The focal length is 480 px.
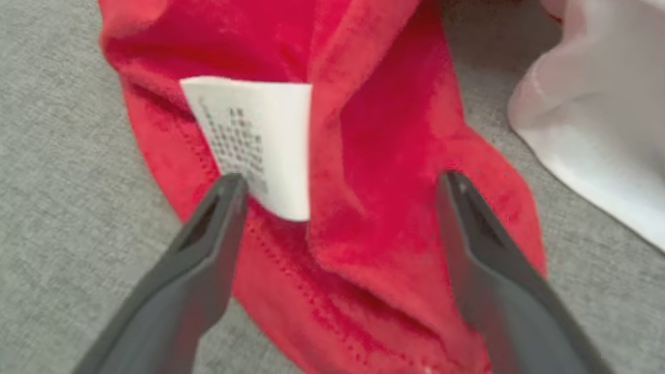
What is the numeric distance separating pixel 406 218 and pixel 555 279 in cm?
3.7

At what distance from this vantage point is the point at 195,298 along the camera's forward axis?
8.1 centimetres

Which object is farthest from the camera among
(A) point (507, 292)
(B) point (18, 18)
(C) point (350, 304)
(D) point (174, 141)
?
(B) point (18, 18)

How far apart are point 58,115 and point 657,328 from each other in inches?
6.61

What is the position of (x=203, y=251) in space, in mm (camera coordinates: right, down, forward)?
(-23, 12, 86)

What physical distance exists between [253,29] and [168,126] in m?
0.036

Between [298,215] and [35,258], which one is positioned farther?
[35,258]

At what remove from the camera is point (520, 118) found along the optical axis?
12.9 centimetres

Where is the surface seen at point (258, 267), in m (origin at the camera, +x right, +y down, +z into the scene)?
(-0.017, 0.019, 0.113)

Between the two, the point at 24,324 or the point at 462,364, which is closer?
the point at 462,364

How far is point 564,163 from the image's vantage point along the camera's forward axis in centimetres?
12.7

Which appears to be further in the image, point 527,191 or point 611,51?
point 527,191

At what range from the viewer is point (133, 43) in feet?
0.401

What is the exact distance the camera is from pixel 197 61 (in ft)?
0.408

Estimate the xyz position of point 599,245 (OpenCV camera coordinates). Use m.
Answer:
(0.064, 0.014, 0.116)

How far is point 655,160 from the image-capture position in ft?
0.384

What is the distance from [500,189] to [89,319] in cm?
10.4

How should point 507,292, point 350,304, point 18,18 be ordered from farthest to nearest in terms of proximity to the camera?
point 18,18 → point 350,304 → point 507,292

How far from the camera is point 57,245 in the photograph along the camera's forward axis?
12.2 centimetres

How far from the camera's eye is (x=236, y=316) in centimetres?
11.1

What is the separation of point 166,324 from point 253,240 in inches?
1.79

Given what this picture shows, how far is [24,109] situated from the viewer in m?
0.144

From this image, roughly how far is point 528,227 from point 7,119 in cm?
15.3
